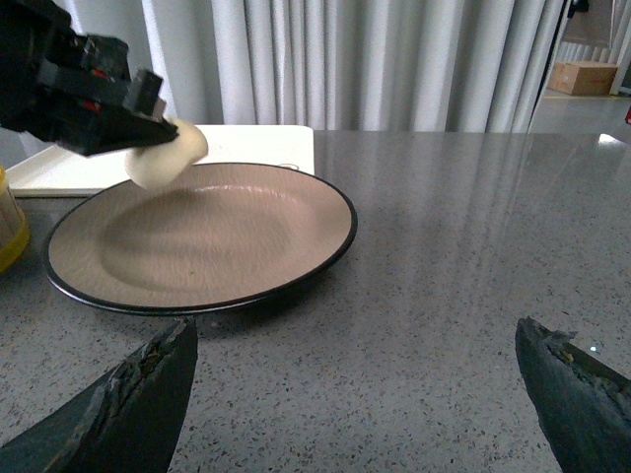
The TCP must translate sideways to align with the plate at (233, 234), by 78 mm to the left.
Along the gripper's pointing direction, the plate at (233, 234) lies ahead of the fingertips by 214 mm.
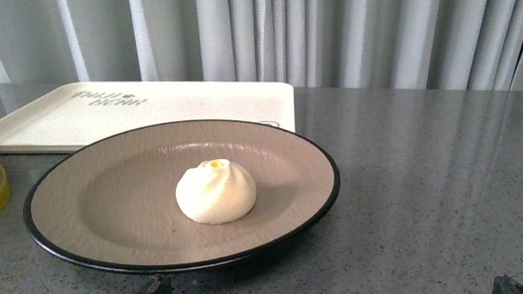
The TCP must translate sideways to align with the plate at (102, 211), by 149 mm to the left.
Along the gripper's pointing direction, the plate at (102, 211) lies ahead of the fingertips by 174 mm.
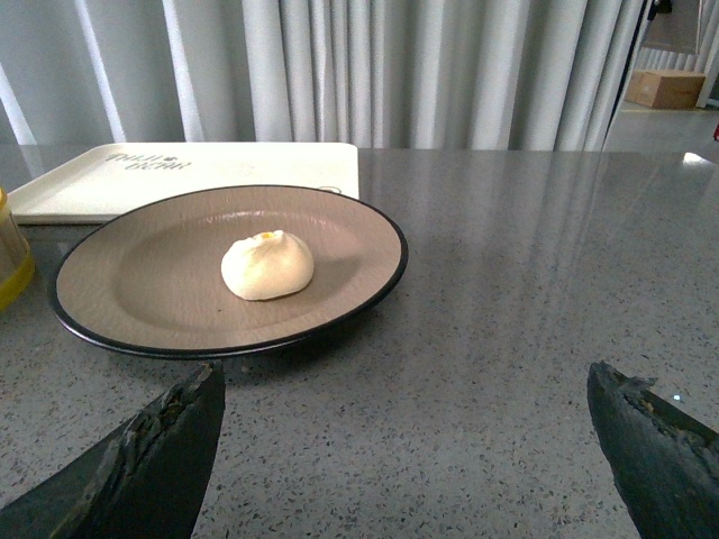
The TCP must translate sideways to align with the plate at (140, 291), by 152 mm to the left.
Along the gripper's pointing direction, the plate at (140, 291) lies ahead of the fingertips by 171 mm.
